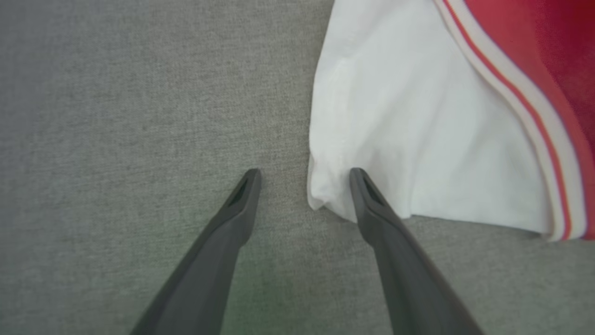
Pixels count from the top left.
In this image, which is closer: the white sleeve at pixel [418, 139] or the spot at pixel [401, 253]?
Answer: the spot at pixel [401, 253]
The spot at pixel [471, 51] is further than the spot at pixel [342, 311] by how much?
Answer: 0.021 m
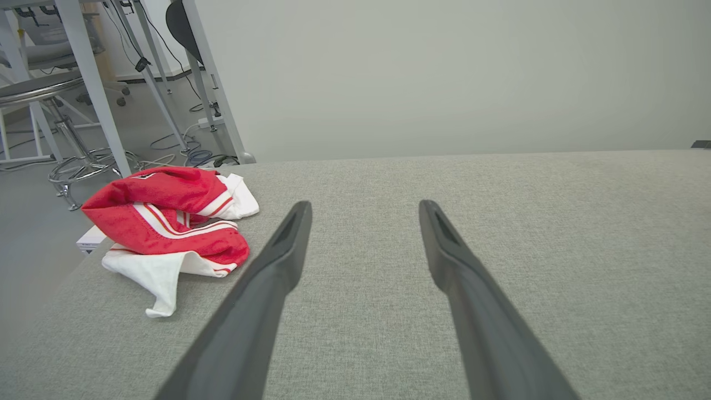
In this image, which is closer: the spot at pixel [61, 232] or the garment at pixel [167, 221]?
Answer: the garment at pixel [167, 221]
